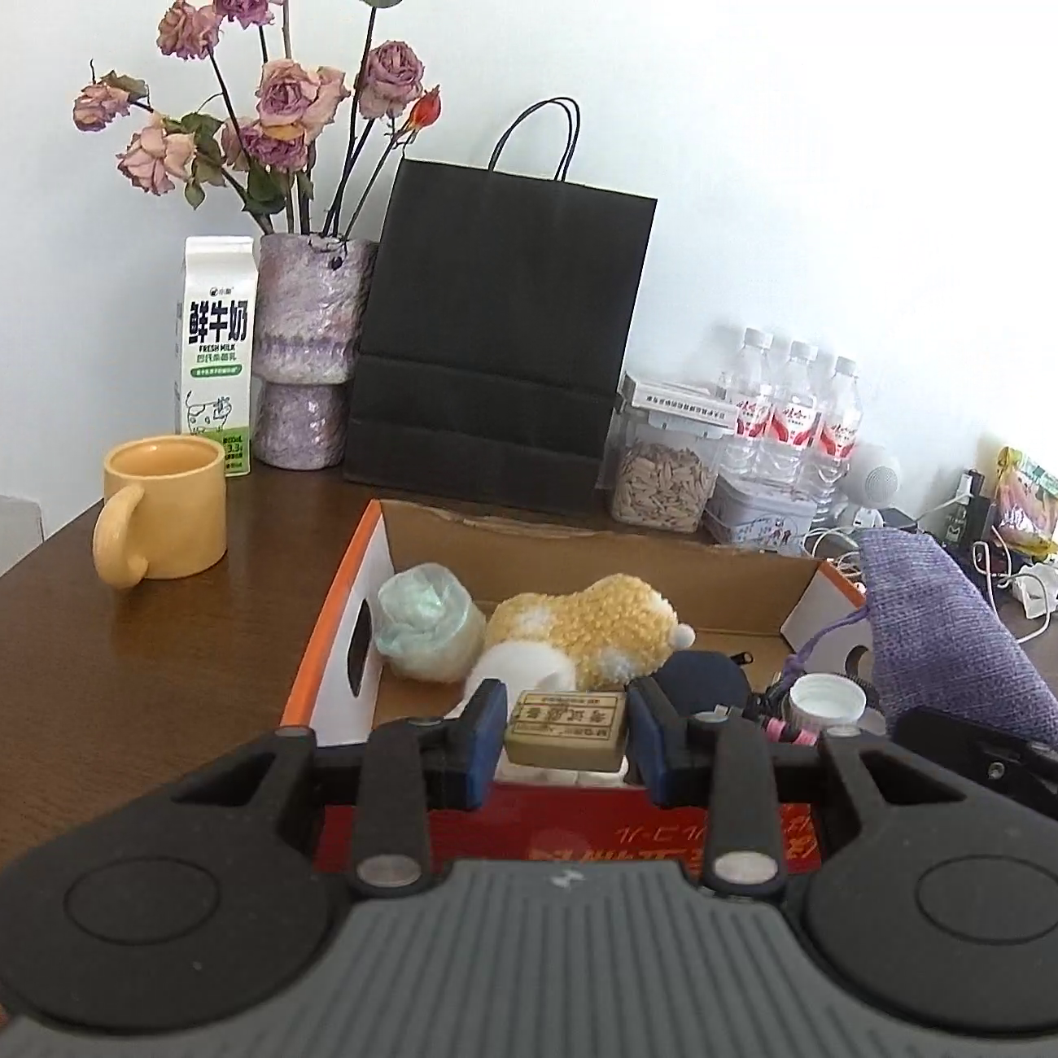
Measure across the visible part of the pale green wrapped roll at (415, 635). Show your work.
True size ≈ 5.5 cm
Edges: (384, 657), (471, 597)
Size in pixels = √((471 − 384)² + (657 − 597)²) = 106 px
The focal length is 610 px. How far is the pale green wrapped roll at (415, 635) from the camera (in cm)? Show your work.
Distance from the camera = focal length × true size / size in pixels = 610 × 5.5 / 106 = 31.7 cm
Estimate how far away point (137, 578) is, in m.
0.327
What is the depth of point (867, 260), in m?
0.632
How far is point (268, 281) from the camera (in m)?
0.491
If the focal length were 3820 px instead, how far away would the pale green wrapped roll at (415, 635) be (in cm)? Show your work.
Distance from the camera = focal length × true size / size in pixels = 3820 × 5.5 / 106 = 198.2 cm
